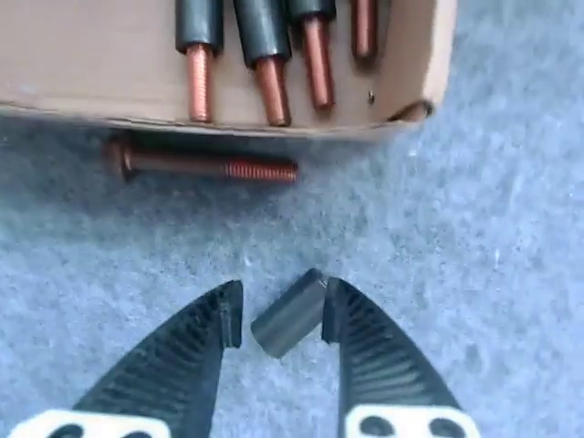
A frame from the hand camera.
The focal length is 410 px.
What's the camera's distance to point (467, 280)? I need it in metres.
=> 0.163
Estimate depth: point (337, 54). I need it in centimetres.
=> 15.9
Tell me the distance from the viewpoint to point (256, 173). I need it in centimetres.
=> 16.4
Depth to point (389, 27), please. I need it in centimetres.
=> 14.7
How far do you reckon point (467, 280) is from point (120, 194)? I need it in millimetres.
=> 149
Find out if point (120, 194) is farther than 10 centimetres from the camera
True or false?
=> True
